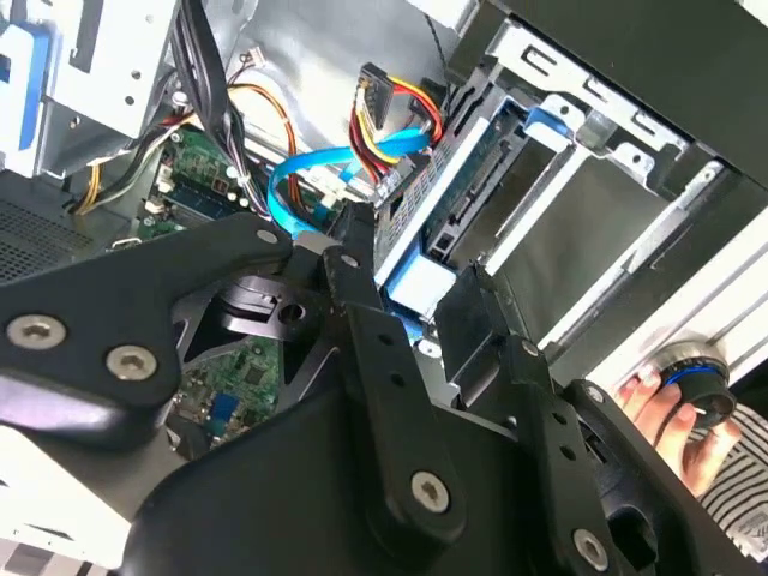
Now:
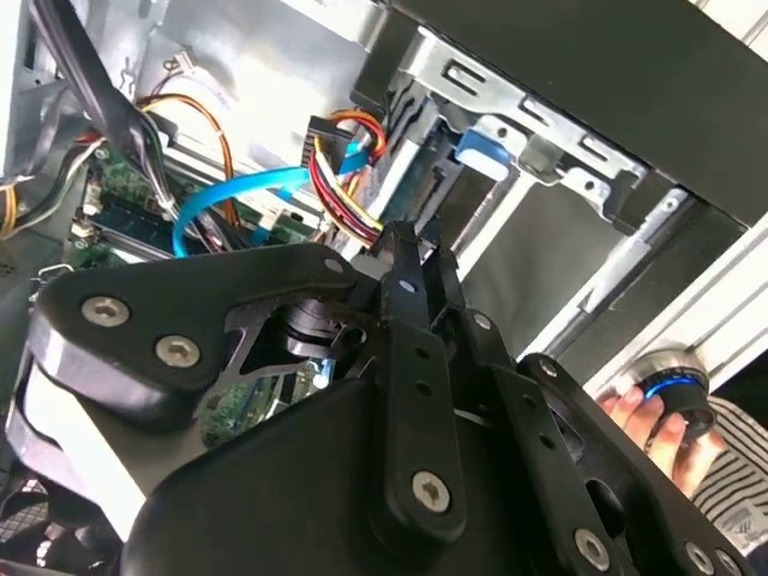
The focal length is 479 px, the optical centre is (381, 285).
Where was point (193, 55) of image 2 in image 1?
[265, 50]
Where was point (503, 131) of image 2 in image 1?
[565, 109]
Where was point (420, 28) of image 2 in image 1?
[507, 18]
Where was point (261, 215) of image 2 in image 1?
[323, 194]
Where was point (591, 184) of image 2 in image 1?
[638, 157]
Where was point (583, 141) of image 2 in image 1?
[635, 116]
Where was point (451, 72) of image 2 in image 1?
[529, 56]
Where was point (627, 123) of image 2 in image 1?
[674, 100]
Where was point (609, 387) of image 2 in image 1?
[632, 374]
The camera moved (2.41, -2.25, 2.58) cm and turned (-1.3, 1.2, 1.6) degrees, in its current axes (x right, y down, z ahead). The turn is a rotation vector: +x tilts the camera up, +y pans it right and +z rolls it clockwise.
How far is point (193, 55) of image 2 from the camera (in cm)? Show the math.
Same point in image 1: (265, 50)
Lens distortion: small
Corrected for the turn = (265, 50) rotated by (1.3, -1.2, -1.6) degrees = (246, 39)
Shift in x = 246 - 193 = 53 px
Pixels from centre = 246 - 381 = -135 px
Depth = (focal length * move right - pixels from centre * move ahead) / shift = (479 * 2.41 - (-135) * 2.58) / 53 = (1154.39 - (-348.3)) / 53 = 1502.69 / 53 = 28.4 cm
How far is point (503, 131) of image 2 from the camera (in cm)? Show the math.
Same point in image 1: (565, 109)
Lens distortion: small
Corrected for the turn = (565, 109) rotated by (1.3, -1.2, -1.6) degrees = (550, 93)
Shift in x = 550 - 503 = 47 px
Pixels from centre = 550 - 381 = 169 px
Depth = (focal length * move right - pixels from centre * move ahead) / shift = (479 * 2.41 - 169 * 2.58) / 47 = (1154.39 - 436.02) / 47 = 718.37 / 47 = 15.3 cm
